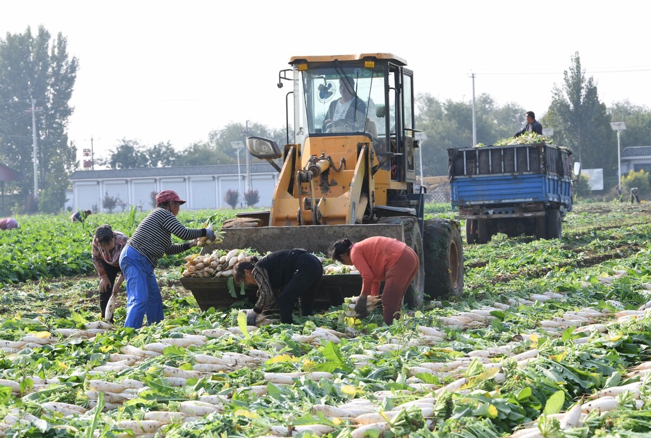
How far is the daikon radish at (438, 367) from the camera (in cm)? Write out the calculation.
Edges: (419, 365), (461, 364)
Real span ≈ 31.2 cm
Span in pixels = √((461 − 419)² + (365 − 364)²) = 42 px
Focal length ≈ 1630 px
Distance from the camera = focal length × real span / span in pixels = 1630 × 31.2 / 42 = 1210.9 cm
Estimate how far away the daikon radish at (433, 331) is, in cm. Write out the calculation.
Edges: (417, 329), (445, 334)
Real span ≈ 26.5 cm
Span in pixels = √((445 − 417)² + (334 − 329)²) = 28 px
Distance from the camera = focal length × real span / span in pixels = 1630 × 26.5 / 28 = 1542.7 cm
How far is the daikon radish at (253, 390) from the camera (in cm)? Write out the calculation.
Edges: (236, 390), (267, 390)
Real span ≈ 21.6 cm
Span in pixels = 267 − 236 = 31 px
Distance from the camera = focal length × real span / span in pixels = 1630 × 21.6 / 31 = 1135.7 cm
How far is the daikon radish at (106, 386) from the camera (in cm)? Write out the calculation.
Edges: (88, 383), (127, 388)
Real span ≈ 27.9 cm
Span in pixels = √((127 − 88)² + (388 − 383)²) = 39 px
Distance from the camera = focal length × real span / span in pixels = 1630 × 27.9 / 39 = 1166.1 cm
